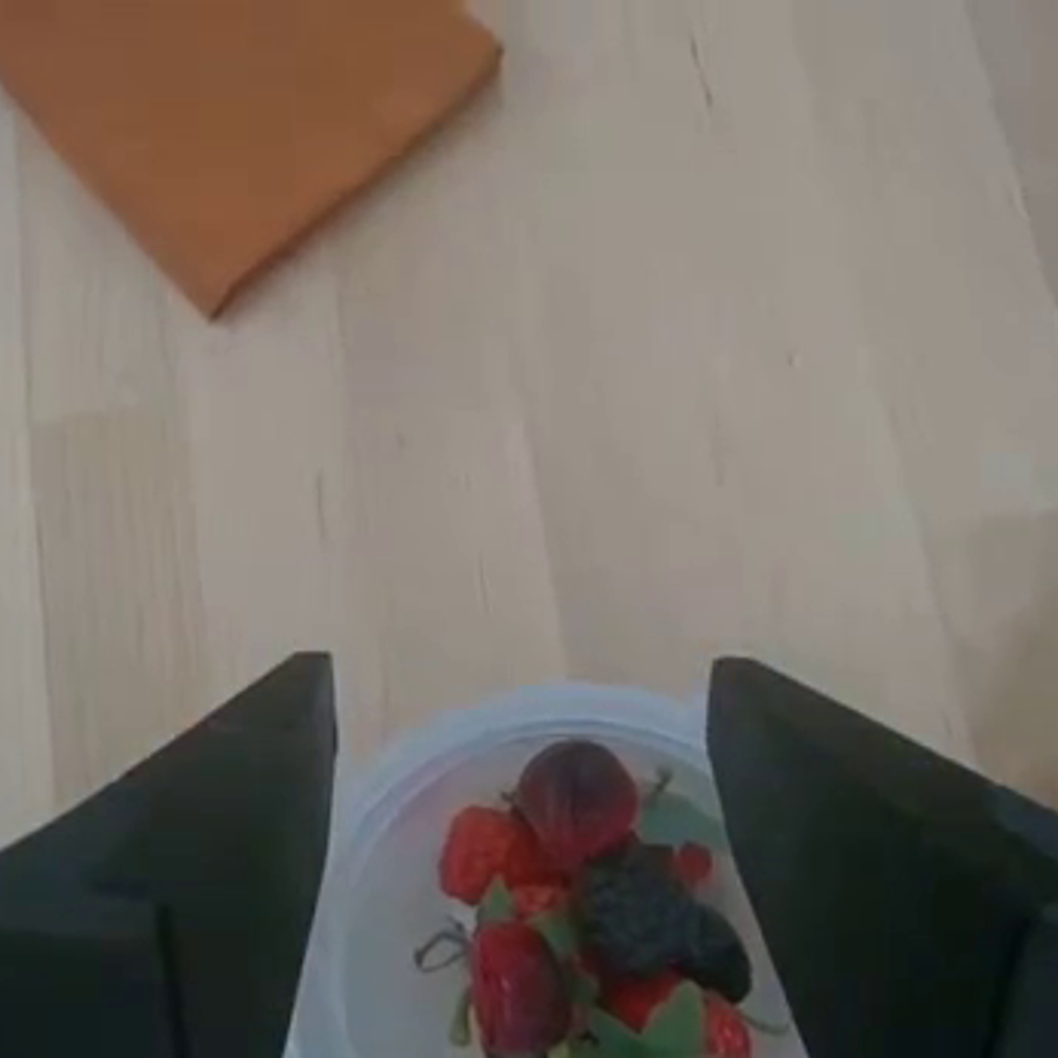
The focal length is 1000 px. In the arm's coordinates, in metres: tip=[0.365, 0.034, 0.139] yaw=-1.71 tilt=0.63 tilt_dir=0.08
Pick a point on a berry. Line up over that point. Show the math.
Berry: pixel (576, 784)
Where the gripper would land: (566, 744)
Error right in the image: about 0.001 m
Error up in the image: about -0.006 m
Image right, in the arm's axes = (cos(yaw), sin(yaw)) = (cos(-1.71), sin(-1.71)) = (-0.139, -0.990)
Image up, in the arm's axes = (-sin(yaw), cos(yaw)) = (0.990, -0.139)
Move = error right * image right + error up * image up = 0.001 * (-0.139, -0.990) + (-0.006) * (0.990, -0.139) = (-0.006, 0.000) m
New position = tip + move = (0.365, 0.034) + (-0.006, 0.000) = (0.359, 0.034) m
Length of the move = sqrt((-0.006)^2 + 0.000^2) = 0.006 m
Lined up before the move (within 0.02 m)? 0.006 < 0.02, so yes
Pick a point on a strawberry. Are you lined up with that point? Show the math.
Strawberry: pixel (521, 1007)
Where the gripper would land: (566, 744)
Error right in the image: about -0.010 m
Error up in the image: about -0.048 m
Image right, in the arm's axes = (cos(yaw), sin(yaw)) = (cos(-1.71), sin(-1.71)) = (-0.139, -0.990)
Image up, in the arm's axes = (-sin(yaw), cos(yaw)) = (0.990, -0.139)
Move = error right * image right + error up * image up = -0.010 * (-0.139, -0.990) + (-0.048) * (0.990, -0.139) = (-0.046, 0.017) m
New position = tip + move = (0.365, 0.034) + (-0.046, 0.017) = (0.319, 0.051) m
Length of the move = sqrt((-0.046)^2 + 0.017^2) = 0.049 m
Lined up (within 0.02 m)? 0.049 >= 0.02, so no
